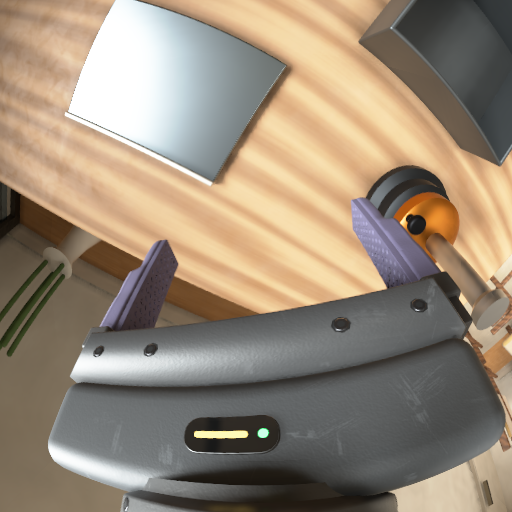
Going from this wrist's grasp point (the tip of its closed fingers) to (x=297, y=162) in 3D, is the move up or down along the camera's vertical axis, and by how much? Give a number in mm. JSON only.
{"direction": "up", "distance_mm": 106}

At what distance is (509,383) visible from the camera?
2310 mm

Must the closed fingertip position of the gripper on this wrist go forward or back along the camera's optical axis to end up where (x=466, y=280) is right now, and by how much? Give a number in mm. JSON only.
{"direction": "forward", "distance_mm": 53}

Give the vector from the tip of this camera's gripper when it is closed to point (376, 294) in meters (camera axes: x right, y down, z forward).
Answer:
(0.029, 0.023, -0.090)

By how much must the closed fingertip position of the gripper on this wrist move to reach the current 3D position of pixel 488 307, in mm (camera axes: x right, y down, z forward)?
(207, 60, 13)

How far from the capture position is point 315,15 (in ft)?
0.680

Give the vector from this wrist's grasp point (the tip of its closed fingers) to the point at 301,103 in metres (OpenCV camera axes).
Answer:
(0.053, -0.170, 0.122)

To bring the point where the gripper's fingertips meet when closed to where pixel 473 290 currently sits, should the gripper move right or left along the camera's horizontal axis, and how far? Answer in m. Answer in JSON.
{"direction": "right", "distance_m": 0.212}

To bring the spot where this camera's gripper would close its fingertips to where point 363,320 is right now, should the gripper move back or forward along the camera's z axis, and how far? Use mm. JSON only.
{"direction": "back", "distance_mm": 95}

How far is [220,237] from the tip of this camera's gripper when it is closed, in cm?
23.5

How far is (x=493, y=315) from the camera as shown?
173 mm

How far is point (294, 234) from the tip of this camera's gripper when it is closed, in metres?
0.232

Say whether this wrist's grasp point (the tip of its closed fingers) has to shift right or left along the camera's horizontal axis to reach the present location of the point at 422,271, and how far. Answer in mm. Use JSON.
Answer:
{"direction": "right", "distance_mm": 57}

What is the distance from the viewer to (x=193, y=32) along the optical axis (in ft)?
0.700

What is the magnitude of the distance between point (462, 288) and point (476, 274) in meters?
0.022

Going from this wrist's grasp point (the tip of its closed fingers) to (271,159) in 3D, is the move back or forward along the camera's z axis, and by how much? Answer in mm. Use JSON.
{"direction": "forward", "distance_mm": 163}

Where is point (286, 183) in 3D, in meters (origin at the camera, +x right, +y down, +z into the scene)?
(0.040, -0.095, 0.334)

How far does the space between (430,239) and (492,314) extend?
12.6 cm

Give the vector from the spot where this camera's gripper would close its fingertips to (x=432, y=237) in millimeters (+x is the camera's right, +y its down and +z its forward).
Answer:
(215, -9, 118)

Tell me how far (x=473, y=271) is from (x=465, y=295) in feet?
0.089
